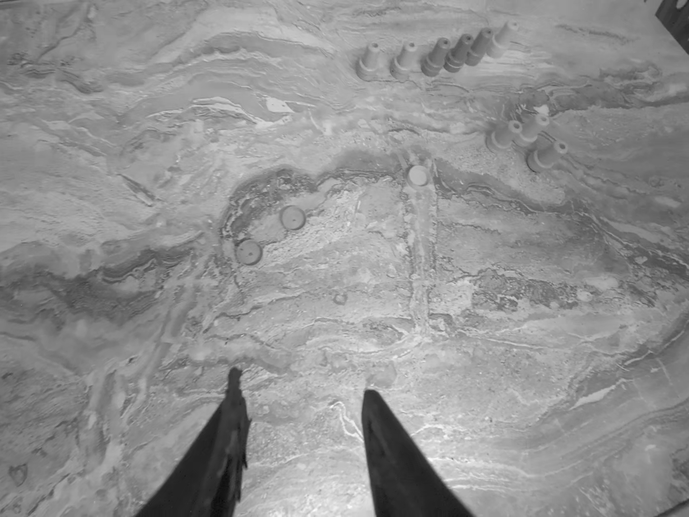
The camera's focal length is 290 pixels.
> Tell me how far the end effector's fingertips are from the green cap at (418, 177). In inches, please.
About 11.9 inches.
